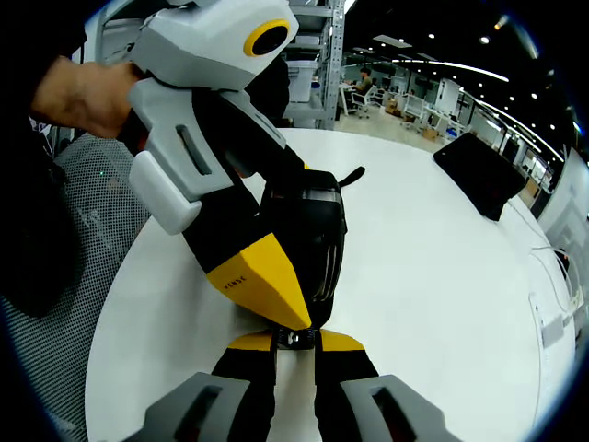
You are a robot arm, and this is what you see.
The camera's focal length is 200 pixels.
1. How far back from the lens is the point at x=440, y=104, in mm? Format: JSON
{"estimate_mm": 2987}
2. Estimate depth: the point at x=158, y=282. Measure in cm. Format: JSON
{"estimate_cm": 14.7}
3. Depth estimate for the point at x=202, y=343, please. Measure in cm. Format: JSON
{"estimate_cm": 11.7}
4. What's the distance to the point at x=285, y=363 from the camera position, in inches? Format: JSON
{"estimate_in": 4.4}
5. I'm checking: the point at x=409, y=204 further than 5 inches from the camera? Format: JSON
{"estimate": true}
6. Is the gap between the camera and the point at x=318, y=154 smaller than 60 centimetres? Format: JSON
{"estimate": true}
